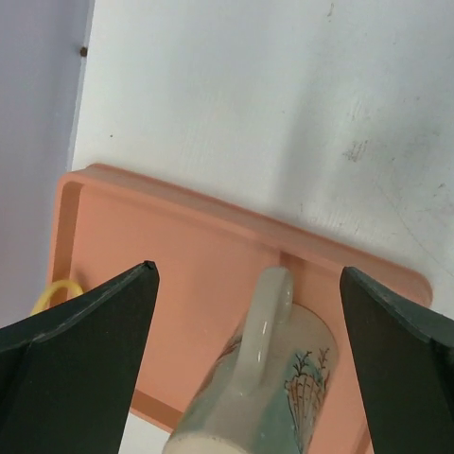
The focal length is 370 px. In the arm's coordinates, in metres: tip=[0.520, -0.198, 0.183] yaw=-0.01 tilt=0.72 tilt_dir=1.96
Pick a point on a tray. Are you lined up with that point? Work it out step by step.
Tray: pixel (177, 246)
Where the gripper would land, going straight down: (322, 208)
Offset right in the picture ≈ -0.127 m
Offset up in the picture ≈ -0.039 m
Picture right, in the arm's axes = (cos(yaw), sin(yaw)) = (cos(-0.01), sin(-0.01)) = (1.000, -0.010)
Picture up, in the arm's axes = (-sin(yaw), cos(yaw)) = (0.010, 1.000)
Move = offset right * picture right + offset up * picture up = -0.127 * (1.000, -0.010) + (-0.039) * (0.010, 1.000) = (-0.127, -0.038) m
Target = tip + move = (0.520, -0.198) + (-0.127, -0.038) = (0.393, -0.236) m
Distance to move = sqrt((-0.127)^2 + (-0.038)^2) = 0.133 m
Lined up (within 0.02 m)? 0.133 >= 0.02, so no
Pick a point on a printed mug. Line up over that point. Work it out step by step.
Printed mug: pixel (266, 388)
Where the gripper would land, going straight down: (322, 208)
Offset right in the picture ≈ -0.008 m
Offset up in the picture ≈ -0.088 m
Picture right, in the arm's axes = (cos(yaw), sin(yaw)) = (cos(-0.01), sin(-0.01)) = (1.000, -0.010)
Picture up, in the arm's axes = (-sin(yaw), cos(yaw)) = (0.010, 1.000)
Move = offset right * picture right + offset up * picture up = -0.008 * (1.000, -0.010) + (-0.088) * (0.010, 1.000) = (-0.009, -0.088) m
Target = tip + move = (0.520, -0.198) + (-0.009, -0.088) = (0.511, -0.286) m
Distance to move = sqrt((-0.009)^2 + (-0.088)^2) = 0.088 m
Lined up before the move (within 0.02 m)? 0.088 >= 0.02, so no
